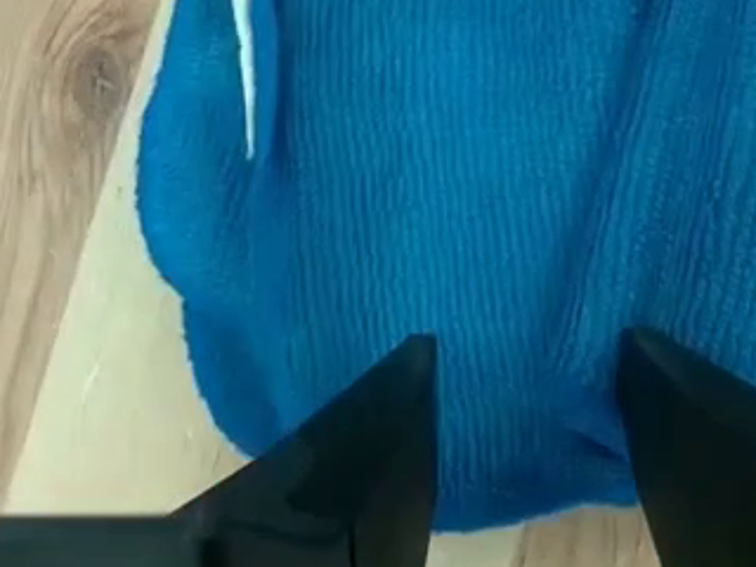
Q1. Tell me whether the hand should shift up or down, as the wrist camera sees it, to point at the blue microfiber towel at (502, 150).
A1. up

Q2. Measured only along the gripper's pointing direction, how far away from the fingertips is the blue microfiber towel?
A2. roughly 19 millimeters

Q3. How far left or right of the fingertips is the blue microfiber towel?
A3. left 3 millimeters

